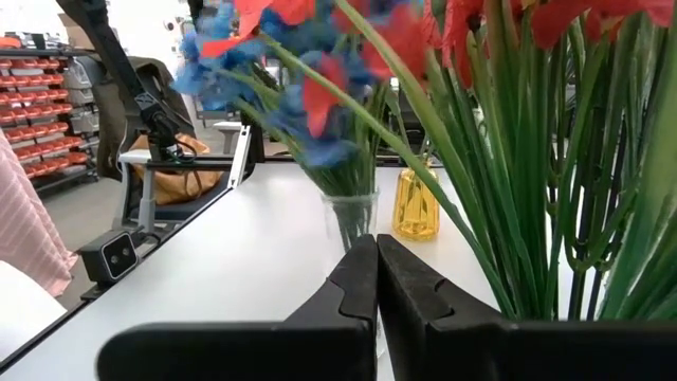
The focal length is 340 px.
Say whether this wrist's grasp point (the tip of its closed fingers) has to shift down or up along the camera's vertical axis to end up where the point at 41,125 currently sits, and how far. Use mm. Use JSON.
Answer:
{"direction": "up", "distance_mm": 715}

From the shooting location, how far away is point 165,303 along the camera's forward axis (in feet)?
1.18

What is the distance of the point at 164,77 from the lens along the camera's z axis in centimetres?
165.1

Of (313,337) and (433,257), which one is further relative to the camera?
(433,257)

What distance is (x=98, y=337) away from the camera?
314 mm

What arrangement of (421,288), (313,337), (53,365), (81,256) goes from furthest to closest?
(81,256) → (53,365) → (421,288) → (313,337)

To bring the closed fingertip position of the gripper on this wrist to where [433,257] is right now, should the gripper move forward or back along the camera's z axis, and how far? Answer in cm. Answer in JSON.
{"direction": "forward", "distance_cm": 31.6}

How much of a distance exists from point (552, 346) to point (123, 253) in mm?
460

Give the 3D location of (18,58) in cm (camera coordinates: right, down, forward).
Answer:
(-318.7, -131.8, 334.5)

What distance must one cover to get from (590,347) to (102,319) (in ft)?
1.37

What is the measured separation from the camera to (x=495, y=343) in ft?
0.12

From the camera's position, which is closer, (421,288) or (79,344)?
(421,288)

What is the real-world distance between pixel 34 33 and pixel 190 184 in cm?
354.6

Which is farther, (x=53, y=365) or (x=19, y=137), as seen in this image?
(x=19, y=137)

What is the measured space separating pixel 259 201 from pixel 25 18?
4.45 meters

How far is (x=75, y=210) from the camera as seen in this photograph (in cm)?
293.8

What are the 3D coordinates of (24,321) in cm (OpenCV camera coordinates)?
(-30.7, 12.4, 32.8)

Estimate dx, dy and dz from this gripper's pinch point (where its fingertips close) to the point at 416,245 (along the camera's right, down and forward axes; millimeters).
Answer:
(88, 51, 348)

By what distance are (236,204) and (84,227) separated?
2722 millimetres

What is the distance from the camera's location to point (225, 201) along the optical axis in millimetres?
617

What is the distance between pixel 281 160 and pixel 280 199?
0.25 metres

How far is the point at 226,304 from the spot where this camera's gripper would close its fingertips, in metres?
0.30

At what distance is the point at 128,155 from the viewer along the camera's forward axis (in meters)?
1.20

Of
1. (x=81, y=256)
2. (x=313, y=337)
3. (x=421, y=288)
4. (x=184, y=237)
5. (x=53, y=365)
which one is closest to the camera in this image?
(x=313, y=337)

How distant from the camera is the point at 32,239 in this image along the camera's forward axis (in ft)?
5.92

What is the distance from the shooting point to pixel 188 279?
1.312ft

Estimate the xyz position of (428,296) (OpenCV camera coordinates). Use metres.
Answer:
(0.017, 0.020, 0.066)
